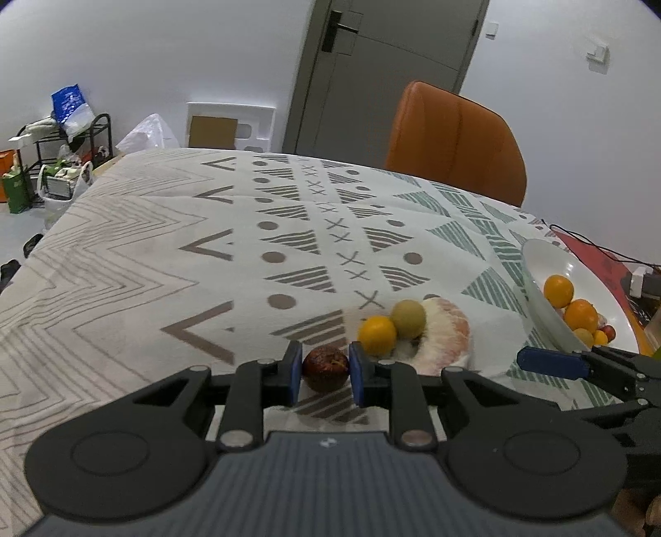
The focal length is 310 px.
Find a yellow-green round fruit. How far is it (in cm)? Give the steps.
Location: (408, 319)
Endpoints: (401, 300), (417, 337)
Span in the image = sqrt((417 - 401)^2 + (337 - 300)^2) = 40 px
Actual span: about 2.7 cm
Distance = focal length * actual span / span in the image = 310 * 2.7 / 40 = 20.9 cm
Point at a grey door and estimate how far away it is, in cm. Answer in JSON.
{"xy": [384, 66], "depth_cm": 128.7}
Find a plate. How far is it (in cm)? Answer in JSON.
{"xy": [537, 264], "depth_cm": 30.2}
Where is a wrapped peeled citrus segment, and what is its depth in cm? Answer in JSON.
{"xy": [448, 335], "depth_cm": 19.7}
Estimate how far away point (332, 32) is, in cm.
114.1
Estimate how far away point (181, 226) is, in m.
0.24
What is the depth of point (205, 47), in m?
1.09
